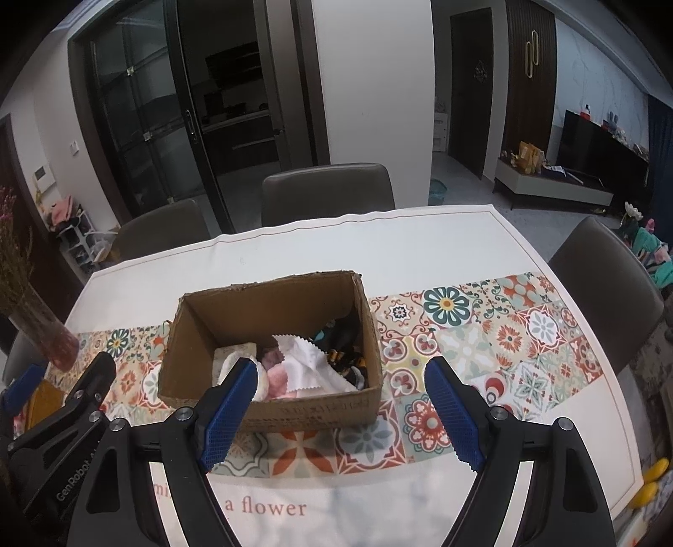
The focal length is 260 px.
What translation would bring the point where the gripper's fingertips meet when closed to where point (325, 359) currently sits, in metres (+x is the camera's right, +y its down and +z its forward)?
(-0.019, 0.046, 0.172)

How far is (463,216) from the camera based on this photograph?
654 mm

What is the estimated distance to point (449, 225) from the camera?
0.622 m

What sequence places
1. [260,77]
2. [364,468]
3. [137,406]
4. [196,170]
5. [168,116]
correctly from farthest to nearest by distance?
[260,77]
[196,170]
[168,116]
[137,406]
[364,468]

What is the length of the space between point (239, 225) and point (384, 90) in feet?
5.338

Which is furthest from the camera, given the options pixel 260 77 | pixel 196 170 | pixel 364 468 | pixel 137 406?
pixel 260 77

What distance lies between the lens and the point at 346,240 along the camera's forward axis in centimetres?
60.8

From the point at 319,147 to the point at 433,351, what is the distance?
1.258m

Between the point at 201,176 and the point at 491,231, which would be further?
the point at 201,176

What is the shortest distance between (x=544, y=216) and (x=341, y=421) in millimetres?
2833

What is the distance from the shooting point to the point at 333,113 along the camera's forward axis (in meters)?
1.119

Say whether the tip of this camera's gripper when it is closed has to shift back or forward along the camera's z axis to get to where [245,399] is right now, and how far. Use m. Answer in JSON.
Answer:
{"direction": "back", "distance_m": 0.027}

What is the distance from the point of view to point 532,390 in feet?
1.023

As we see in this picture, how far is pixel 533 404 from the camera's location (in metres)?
0.296

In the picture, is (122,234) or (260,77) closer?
(122,234)

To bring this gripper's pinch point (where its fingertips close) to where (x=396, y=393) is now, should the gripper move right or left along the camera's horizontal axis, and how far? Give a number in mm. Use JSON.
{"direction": "right", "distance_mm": 81}

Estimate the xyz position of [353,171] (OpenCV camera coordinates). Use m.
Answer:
(0.035, -0.329, 0.667)

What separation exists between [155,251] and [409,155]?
135.5cm

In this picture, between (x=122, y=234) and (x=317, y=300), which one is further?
(x=122, y=234)

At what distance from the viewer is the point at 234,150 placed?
9.564 feet

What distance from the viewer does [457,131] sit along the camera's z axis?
2.700 metres

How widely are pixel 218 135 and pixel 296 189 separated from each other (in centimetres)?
308.1

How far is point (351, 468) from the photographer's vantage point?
11.08 inches

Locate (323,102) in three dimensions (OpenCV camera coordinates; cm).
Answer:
(-8.7, -95.2, 106.9)

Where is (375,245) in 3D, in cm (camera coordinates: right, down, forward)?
(8.0, -10.3, 58.7)

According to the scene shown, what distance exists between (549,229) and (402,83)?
1906 millimetres

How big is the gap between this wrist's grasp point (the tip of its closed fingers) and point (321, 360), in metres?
0.171
